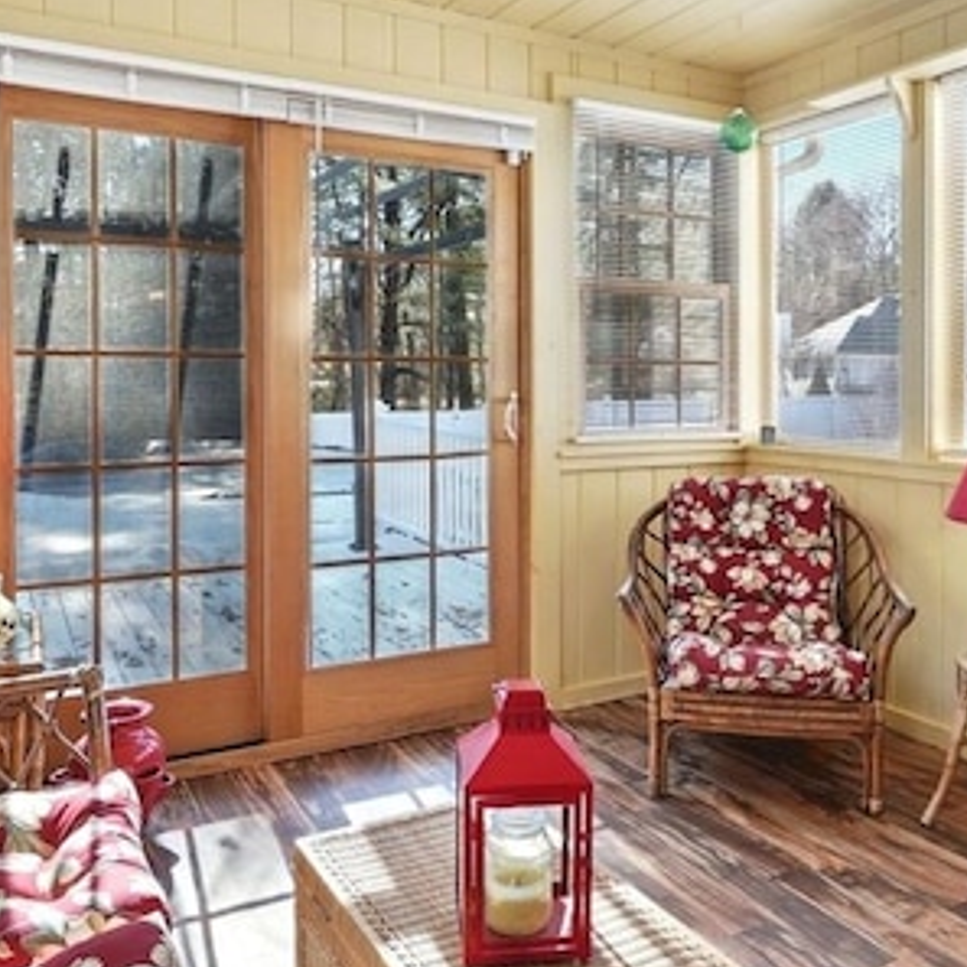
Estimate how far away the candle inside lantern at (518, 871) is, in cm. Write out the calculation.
Endpoints: (522, 806), (521, 938)
True span: about 19.0 cm
Apparent span = sqrt((522 - 521)^2 + (938 - 806)^2) = 132 px
Focal length: about 990 px
Depth = focal length * true span / apparent span = 990 * 19.0 / 132 = 142.5 cm
